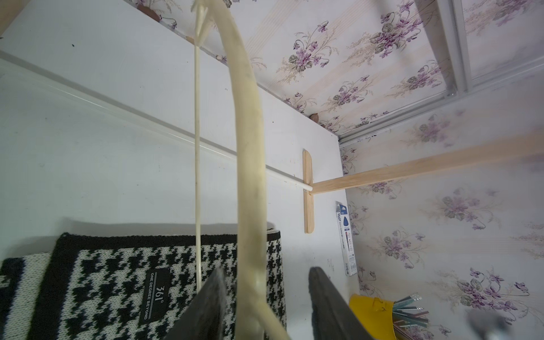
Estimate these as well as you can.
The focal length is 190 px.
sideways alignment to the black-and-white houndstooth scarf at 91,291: Left 0.19m.
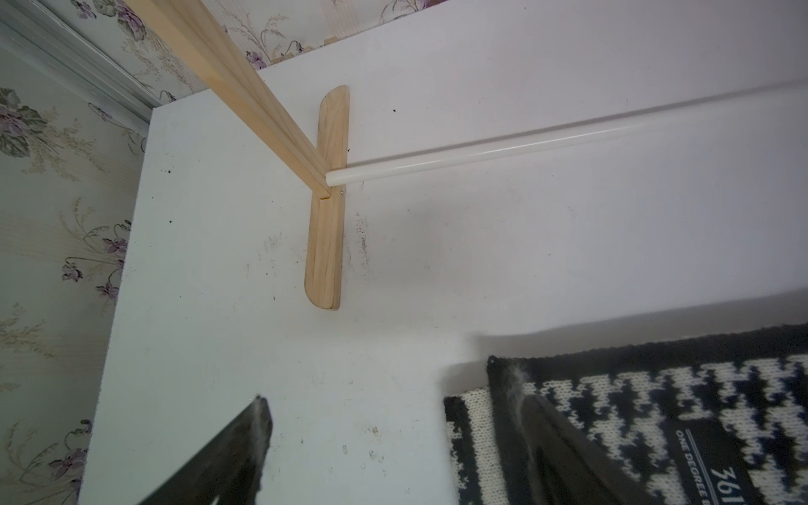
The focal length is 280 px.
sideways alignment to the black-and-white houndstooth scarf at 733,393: Right 0.18m.
